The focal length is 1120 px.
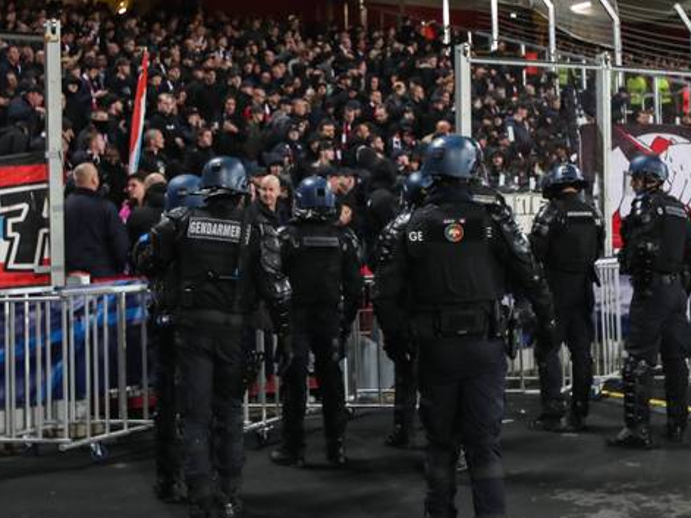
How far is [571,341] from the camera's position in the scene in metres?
9.16

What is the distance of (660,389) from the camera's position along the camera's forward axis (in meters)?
11.0

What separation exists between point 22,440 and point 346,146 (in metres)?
8.52

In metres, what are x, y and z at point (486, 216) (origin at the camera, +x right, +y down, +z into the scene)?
(0.71, -0.21, 5.64)

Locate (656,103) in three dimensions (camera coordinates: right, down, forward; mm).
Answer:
(3411, -1705, 12293)

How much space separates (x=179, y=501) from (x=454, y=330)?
247 centimetres

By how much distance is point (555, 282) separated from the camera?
29.7 feet

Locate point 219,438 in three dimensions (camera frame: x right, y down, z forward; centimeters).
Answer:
(-74, 105, 656)

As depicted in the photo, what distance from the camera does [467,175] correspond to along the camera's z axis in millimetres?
5685

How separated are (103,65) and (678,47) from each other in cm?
1615

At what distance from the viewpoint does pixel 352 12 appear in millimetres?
29259

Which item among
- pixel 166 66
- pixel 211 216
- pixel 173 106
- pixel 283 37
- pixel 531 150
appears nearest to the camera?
pixel 211 216

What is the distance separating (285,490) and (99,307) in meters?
2.20

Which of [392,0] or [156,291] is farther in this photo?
[392,0]

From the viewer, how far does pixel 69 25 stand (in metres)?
19.2

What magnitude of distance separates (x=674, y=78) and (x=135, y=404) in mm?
7410

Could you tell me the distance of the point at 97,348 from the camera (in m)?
8.50

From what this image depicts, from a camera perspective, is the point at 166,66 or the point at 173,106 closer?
the point at 173,106

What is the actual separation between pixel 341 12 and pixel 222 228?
944 inches

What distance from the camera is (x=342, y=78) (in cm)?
1918

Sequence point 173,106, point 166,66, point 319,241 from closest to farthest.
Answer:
point 319,241
point 173,106
point 166,66

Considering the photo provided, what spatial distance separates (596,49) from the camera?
21.8 m

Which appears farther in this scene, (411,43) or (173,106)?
(411,43)
